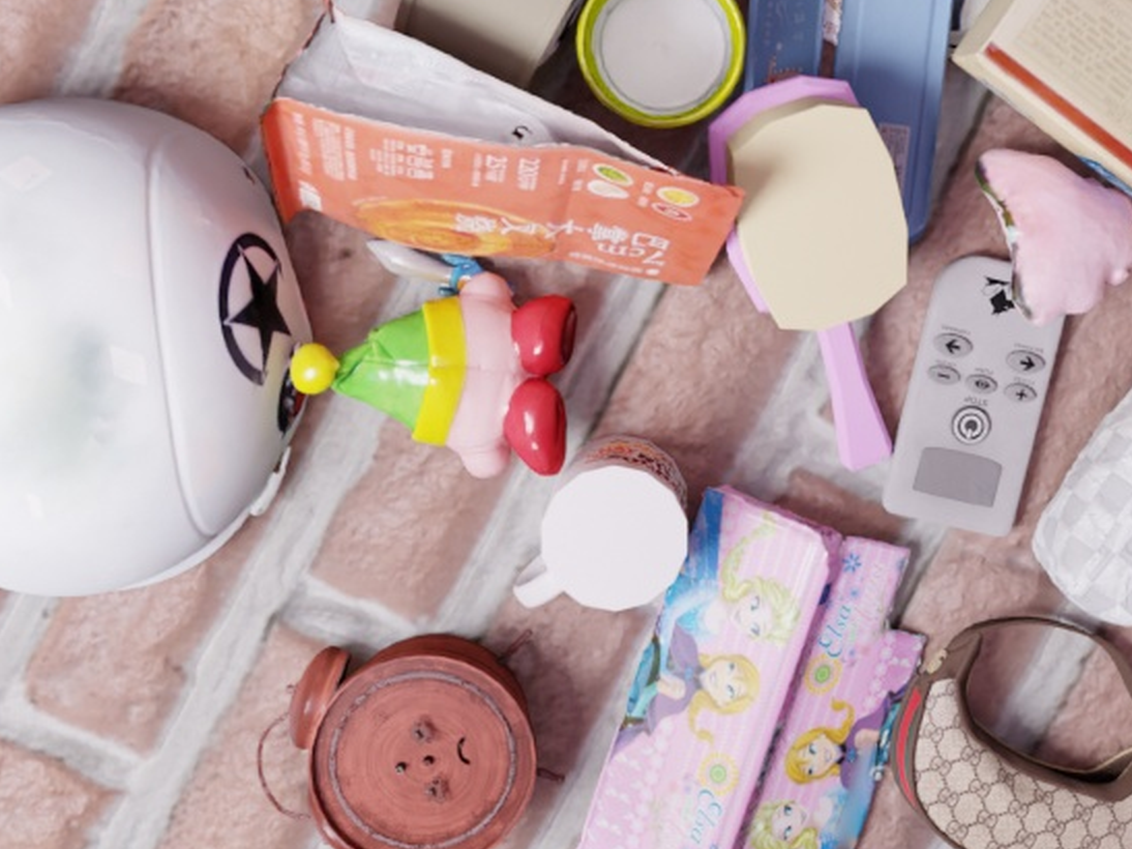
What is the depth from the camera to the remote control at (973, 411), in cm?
105.3
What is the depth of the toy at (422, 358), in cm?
99.5
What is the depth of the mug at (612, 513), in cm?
101.0
